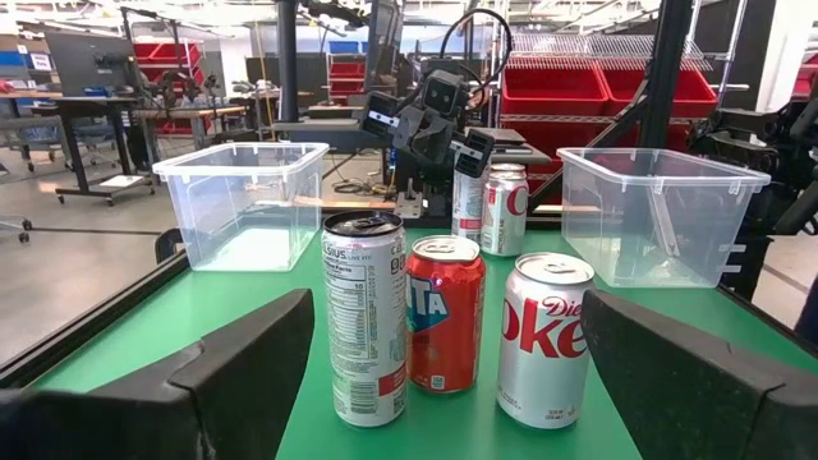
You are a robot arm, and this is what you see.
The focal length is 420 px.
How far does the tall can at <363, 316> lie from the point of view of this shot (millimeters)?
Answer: 272 millimeters
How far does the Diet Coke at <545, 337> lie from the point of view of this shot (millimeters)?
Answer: 278 millimeters
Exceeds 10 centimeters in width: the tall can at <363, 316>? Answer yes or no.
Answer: No
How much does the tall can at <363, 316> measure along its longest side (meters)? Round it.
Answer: 0.16 meters
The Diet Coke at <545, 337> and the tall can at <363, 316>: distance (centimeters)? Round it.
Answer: 12 centimeters
